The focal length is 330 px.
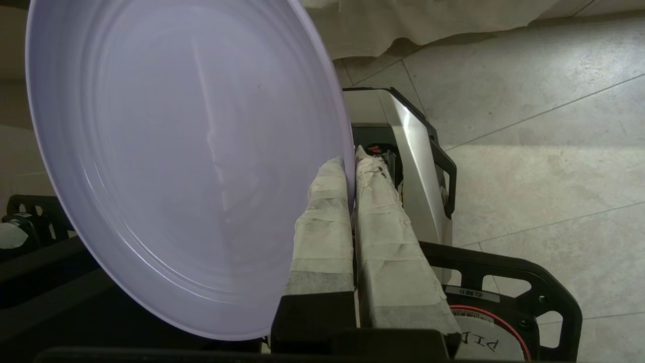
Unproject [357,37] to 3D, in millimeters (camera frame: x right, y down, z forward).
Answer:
(75, -329, 729)

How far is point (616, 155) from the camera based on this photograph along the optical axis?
2.835 feet

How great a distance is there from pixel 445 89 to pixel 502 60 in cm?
16.8

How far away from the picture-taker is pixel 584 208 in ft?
3.03

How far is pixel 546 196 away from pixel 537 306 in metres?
0.86

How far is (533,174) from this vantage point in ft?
3.14

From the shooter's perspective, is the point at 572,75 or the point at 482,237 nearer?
the point at 572,75

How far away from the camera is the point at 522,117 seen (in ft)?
3.05

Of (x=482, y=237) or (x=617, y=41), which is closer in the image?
(x=617, y=41)

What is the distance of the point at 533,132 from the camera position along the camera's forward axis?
0.93m

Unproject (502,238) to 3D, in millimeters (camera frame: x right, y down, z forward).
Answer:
(580, 180, 1045)

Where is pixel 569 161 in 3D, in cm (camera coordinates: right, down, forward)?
(69.7, -6.0, 91.0)

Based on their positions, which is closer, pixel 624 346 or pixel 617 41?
pixel 617 41

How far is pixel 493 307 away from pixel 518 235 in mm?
921

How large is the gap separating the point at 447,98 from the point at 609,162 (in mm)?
464

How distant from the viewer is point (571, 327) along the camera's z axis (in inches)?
10.09

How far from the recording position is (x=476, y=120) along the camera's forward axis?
980mm

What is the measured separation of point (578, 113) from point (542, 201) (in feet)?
0.87

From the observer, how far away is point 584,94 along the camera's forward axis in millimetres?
858

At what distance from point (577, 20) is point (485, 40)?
0.21 metres

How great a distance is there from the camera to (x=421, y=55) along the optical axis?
99.5cm
